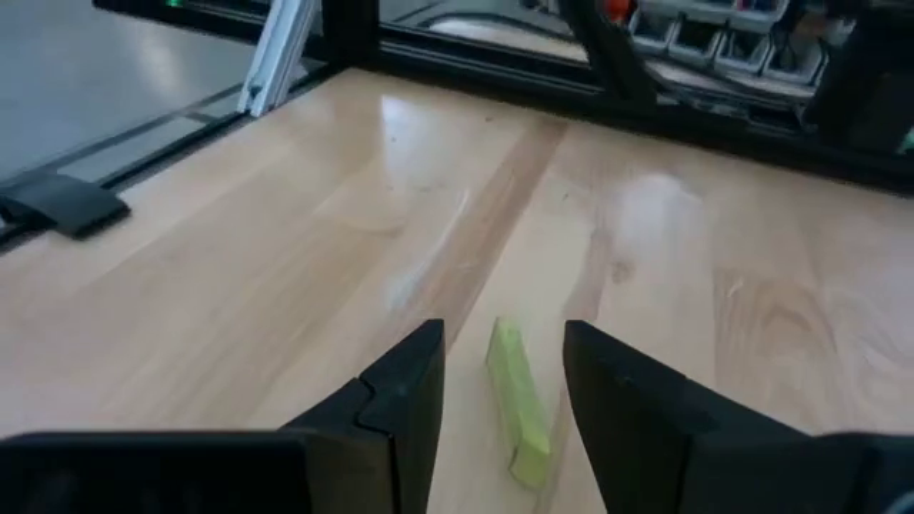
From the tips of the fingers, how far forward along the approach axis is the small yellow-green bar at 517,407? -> Close to 12 millimetres.
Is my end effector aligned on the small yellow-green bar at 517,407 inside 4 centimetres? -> Yes.
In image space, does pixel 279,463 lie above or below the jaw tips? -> Pixel 279,463 appears below the jaw tips in the image.
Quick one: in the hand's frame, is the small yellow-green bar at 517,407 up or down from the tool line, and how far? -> It's 29 millimetres down.
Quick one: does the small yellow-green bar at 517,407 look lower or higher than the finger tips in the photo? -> The small yellow-green bar at 517,407 is lower in the photo.
